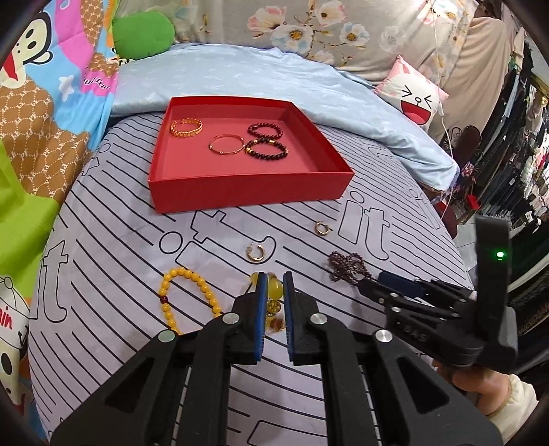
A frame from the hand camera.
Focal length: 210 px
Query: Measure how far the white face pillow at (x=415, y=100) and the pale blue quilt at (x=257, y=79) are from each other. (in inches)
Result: 35.0 in
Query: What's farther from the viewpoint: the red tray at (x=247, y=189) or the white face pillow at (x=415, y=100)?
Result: the white face pillow
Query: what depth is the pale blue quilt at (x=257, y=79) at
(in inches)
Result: 19.0 in
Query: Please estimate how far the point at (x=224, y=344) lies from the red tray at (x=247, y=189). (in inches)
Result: 6.9 in
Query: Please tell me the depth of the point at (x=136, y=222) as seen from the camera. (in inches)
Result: 7.7 in
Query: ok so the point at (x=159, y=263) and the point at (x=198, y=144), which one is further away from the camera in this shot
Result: the point at (x=198, y=144)
